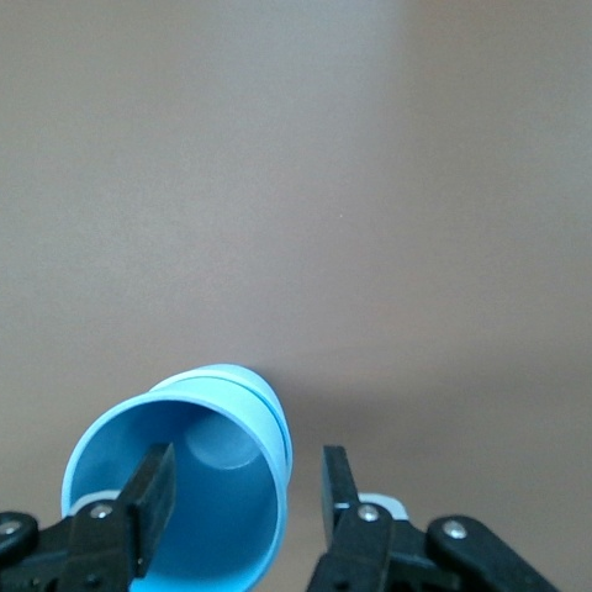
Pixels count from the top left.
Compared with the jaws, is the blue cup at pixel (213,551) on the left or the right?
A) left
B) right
A
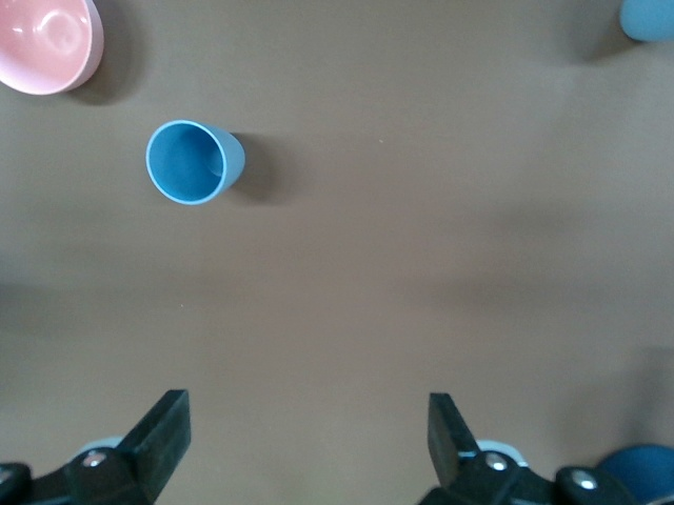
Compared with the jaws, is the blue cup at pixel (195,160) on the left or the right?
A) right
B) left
B
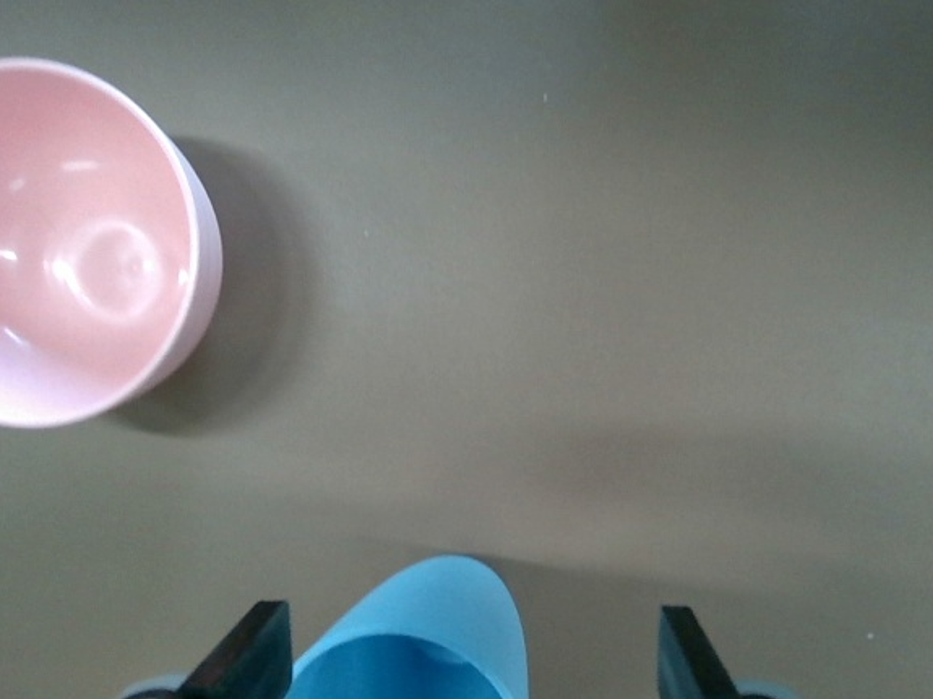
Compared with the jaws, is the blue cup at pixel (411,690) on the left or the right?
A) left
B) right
A
